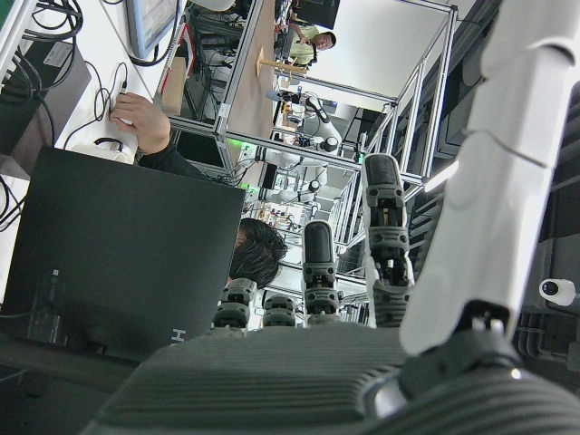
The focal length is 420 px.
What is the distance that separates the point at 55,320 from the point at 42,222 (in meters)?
0.145

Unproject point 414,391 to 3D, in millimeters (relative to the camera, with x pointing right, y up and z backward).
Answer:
(22, -30, -73)

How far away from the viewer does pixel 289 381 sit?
0.076 meters

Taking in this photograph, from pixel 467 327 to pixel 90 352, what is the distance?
23.25 inches

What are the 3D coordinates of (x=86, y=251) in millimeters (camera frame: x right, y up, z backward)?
(-298, -45, -612)

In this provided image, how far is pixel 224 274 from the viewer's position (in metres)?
0.617

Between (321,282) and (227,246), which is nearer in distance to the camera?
(321,282)

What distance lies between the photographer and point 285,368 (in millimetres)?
80

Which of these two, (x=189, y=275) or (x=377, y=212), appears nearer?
(x=377, y=212)

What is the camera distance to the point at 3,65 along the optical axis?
26.9 centimetres

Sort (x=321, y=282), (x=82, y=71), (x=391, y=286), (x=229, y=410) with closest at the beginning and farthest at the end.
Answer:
(x=229, y=410) → (x=391, y=286) → (x=321, y=282) → (x=82, y=71)

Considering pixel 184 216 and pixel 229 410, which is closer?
pixel 229 410

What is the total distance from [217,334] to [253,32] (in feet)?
8.425

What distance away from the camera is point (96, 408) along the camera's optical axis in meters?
0.635

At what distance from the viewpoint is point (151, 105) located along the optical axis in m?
1.044

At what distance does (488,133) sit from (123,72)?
109.2cm

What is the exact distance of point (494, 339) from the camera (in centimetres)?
7.0

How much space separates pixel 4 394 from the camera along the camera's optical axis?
620 mm

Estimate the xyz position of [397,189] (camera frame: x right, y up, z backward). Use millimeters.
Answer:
(48, 14, -191)

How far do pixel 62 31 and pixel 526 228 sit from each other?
0.818 meters

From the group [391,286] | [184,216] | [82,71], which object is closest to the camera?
[391,286]

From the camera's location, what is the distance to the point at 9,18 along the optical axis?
26.3 cm

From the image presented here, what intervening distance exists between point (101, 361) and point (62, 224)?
208 millimetres
